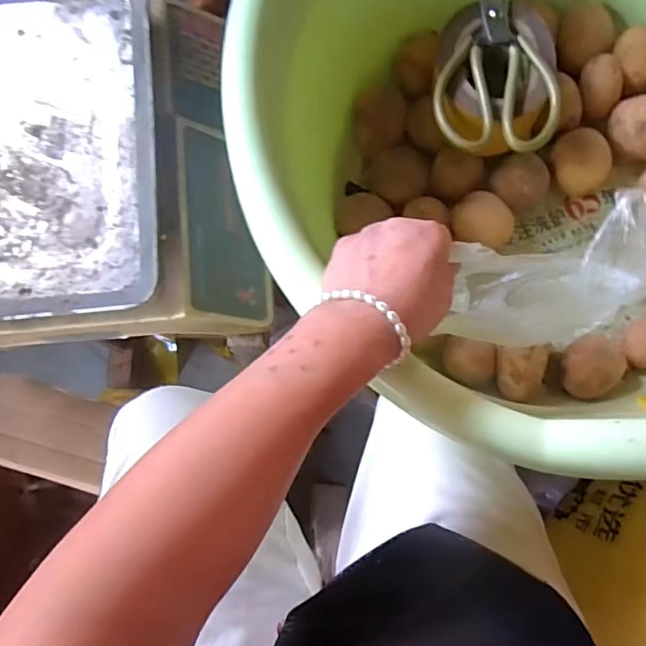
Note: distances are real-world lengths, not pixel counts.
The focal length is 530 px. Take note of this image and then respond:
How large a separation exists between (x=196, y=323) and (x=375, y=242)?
0.236 meters

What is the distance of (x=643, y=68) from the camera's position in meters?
0.572

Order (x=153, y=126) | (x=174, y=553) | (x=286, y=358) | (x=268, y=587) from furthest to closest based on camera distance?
(x=153, y=126) → (x=268, y=587) → (x=286, y=358) → (x=174, y=553)

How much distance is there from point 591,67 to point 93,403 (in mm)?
667

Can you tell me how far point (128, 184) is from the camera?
0.521m

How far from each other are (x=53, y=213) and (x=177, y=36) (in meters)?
0.218

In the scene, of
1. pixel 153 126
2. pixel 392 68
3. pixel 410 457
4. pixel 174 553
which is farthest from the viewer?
pixel 392 68

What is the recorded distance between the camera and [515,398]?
1.608ft

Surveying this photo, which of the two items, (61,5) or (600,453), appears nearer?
(600,453)

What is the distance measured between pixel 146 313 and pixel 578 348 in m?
0.411

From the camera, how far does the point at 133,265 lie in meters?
0.505

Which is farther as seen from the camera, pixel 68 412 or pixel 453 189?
pixel 68 412

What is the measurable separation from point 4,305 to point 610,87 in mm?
633

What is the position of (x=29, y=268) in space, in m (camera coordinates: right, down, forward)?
(-0.256, -0.042, 0.514)

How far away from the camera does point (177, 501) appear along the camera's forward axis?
9.29 inches

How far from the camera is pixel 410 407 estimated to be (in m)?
0.342

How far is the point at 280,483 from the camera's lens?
0.900 ft

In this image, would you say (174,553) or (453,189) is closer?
(174,553)

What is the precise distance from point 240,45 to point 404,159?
0.223 m

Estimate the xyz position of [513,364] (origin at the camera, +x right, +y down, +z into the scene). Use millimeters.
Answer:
(184, 42, 485)

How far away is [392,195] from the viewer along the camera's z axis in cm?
58.3

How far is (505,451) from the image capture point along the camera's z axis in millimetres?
330

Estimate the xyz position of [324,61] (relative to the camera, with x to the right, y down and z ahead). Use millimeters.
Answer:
(6, -230, 515)
